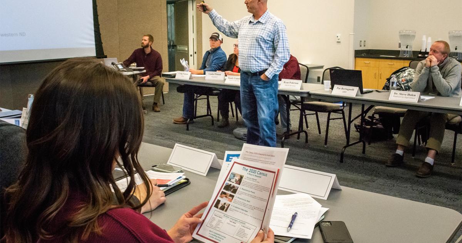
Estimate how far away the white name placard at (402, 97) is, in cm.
320.1
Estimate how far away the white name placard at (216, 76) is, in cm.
464.5
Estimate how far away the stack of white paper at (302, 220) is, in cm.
118.8
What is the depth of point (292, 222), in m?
1.142
